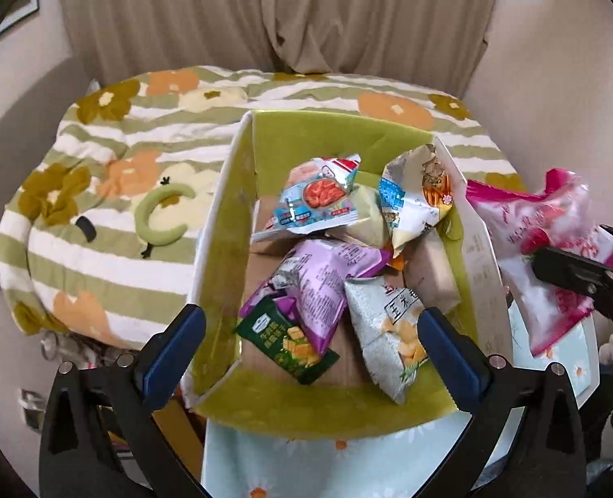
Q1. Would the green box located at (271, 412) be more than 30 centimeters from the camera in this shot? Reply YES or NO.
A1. NO.

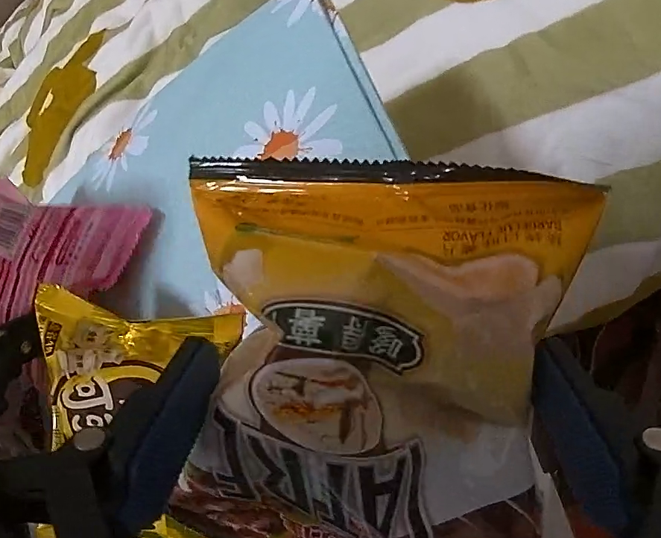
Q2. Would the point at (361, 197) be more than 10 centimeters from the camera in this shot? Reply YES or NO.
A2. NO.

